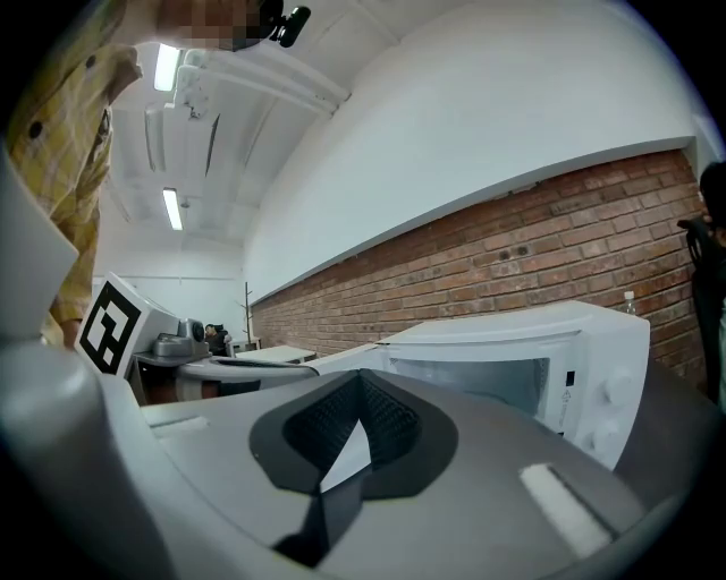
What's the distance from my viewpoint to the spot at (242, 225)? Reply in plain English. Answer: From where the picture was taken, the spot at (242, 225) is about 131.1 inches away.
Compared with the spot at (263, 301), is the spot at (437, 279) farther from the camera? Answer: No
How far back from the lens is the spot at (377, 308)? Reply in plain English. Answer: The camera sees the spot at (377, 308) at a depth of 38.6 inches.
